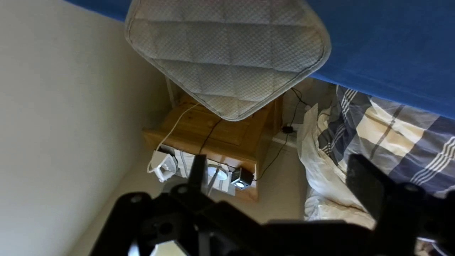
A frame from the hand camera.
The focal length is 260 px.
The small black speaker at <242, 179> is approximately 11.5 cm in width.
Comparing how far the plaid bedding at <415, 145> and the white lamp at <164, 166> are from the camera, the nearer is the plaid bedding.
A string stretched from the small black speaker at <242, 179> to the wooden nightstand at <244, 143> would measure 18.8 cm.
